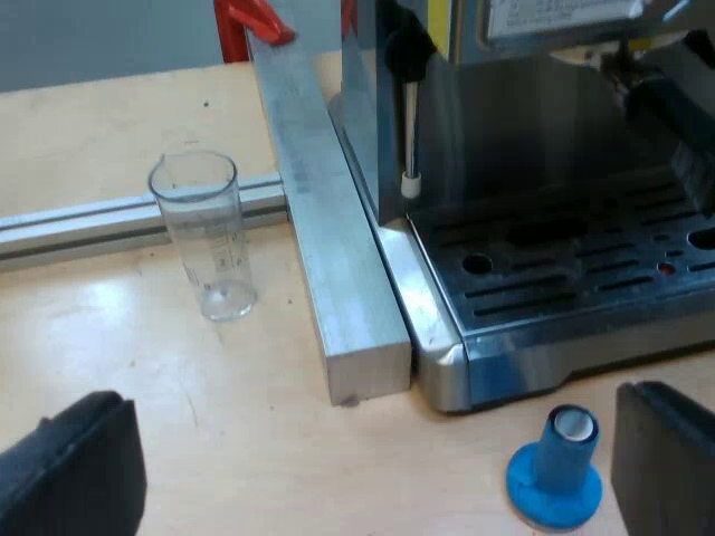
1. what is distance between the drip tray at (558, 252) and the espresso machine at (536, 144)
Best guess: 74 millimeters.
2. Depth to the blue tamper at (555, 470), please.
Somewhere near 347 millimeters.
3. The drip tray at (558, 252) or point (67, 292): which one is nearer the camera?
Going with the drip tray at (558, 252).
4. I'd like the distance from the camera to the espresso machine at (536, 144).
450 millimeters, roughly.
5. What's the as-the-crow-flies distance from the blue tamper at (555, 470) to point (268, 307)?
It's about 232 millimeters.
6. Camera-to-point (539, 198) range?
Around 476 millimeters.
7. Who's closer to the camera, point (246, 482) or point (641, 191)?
Point (246, 482), by the look of it.
